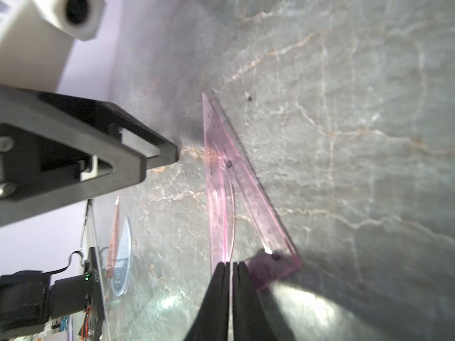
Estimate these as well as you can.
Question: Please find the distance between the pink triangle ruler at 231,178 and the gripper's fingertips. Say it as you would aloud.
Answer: five centimetres

